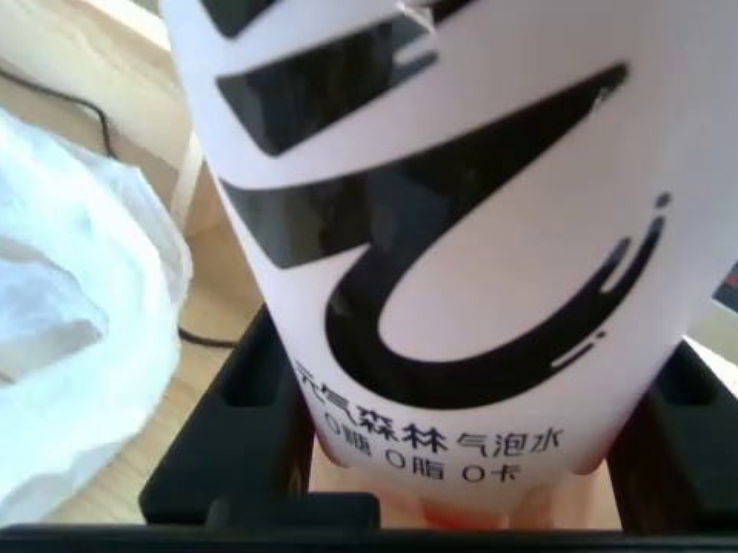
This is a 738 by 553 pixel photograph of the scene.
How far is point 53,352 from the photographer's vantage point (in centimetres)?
30.6

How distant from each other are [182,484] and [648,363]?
2.57 inches

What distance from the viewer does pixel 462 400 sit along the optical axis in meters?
0.064

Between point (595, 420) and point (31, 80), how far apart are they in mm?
681

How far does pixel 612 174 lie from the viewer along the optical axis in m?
0.045

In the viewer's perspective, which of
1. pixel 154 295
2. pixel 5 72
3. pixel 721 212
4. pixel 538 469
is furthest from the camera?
pixel 5 72

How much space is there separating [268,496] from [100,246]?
0.926 feet

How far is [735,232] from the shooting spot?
0.052m

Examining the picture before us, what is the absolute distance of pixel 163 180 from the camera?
52.0cm

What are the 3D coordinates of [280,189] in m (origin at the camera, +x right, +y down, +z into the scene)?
(-0.009, -0.009, 0.054)

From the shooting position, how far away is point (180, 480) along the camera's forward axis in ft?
0.233

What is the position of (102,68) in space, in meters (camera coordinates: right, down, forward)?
(-0.267, -0.210, 0.529)

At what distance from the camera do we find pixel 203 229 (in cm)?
48.7

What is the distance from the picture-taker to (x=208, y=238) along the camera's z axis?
48.4 cm

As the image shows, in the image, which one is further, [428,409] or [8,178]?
[8,178]

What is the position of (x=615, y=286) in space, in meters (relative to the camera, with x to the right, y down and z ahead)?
(0.027, 0.001, 0.053)

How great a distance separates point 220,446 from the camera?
0.076 metres

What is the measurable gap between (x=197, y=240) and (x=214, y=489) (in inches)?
17.21

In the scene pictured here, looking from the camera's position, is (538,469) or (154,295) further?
(154,295)

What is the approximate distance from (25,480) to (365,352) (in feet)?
0.642

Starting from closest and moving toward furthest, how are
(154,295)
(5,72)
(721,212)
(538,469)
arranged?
1. (721,212)
2. (538,469)
3. (154,295)
4. (5,72)

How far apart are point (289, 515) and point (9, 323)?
1.060 feet
